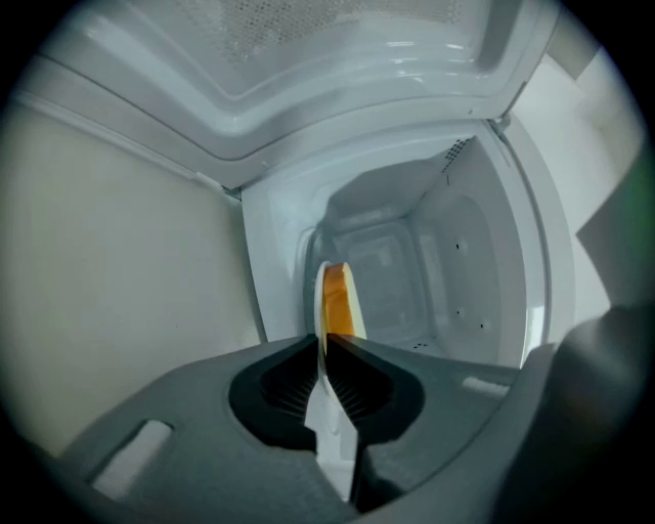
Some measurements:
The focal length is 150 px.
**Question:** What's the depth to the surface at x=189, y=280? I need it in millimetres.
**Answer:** The camera is 82 millimetres from the surface at x=189, y=280.

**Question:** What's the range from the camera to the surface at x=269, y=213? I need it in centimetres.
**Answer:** The surface at x=269, y=213 sits about 11.3 centimetres away.

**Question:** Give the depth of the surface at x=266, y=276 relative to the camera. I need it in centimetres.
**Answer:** It's 11.3 centimetres away.

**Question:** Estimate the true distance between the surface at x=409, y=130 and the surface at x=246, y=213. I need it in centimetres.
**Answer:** Somewhere around 14.2 centimetres.

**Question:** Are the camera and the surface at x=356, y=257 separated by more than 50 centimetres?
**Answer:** no

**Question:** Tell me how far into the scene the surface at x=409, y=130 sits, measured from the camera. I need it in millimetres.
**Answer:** Its depth is about 85 millimetres.

